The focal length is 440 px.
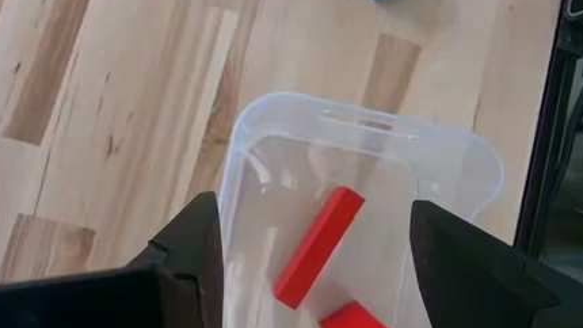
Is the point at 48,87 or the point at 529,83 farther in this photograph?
the point at 529,83

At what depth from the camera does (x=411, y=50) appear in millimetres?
302

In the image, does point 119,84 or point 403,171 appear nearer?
point 119,84

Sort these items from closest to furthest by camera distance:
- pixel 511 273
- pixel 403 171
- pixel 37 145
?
pixel 511 273, pixel 37 145, pixel 403 171

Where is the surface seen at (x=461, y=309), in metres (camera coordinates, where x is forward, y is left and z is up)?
(0.078, -0.031, -0.026)

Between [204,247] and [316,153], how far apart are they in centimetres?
21.6

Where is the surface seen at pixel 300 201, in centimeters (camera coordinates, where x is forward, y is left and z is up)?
(28.7, -0.6, -2.4)

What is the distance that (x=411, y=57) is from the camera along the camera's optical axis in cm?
30.2

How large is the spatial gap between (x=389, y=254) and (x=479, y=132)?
109mm

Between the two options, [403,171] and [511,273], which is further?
[403,171]

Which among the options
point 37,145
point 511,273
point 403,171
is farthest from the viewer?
point 403,171

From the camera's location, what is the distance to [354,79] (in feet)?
0.969

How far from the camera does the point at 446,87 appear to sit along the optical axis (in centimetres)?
30.5

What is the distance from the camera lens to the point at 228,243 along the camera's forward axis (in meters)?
0.280

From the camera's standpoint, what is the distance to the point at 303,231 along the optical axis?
0.287 m

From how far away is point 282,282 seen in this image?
10.39 inches

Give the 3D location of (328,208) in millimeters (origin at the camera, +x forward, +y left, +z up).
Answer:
(269, -23, -27)

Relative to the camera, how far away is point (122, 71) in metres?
0.272

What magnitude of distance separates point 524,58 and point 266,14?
0.636ft

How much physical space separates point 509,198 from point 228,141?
0.203 metres

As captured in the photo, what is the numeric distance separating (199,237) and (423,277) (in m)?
0.048

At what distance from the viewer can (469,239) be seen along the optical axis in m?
0.081

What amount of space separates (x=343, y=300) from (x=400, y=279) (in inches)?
1.63
